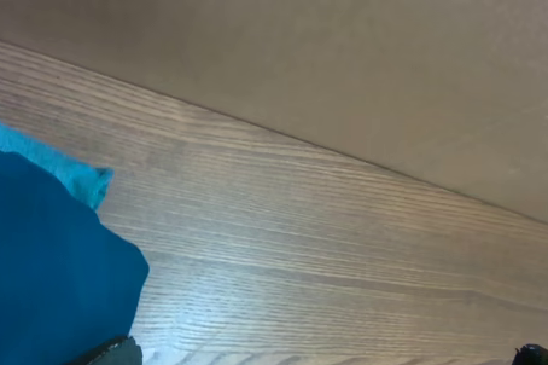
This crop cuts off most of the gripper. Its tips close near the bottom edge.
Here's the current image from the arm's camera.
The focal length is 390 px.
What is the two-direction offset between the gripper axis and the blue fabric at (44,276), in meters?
It's 0.156 meters left and 0.049 meters down in the gripper's frame.

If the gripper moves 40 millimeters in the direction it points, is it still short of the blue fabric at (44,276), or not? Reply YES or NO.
YES

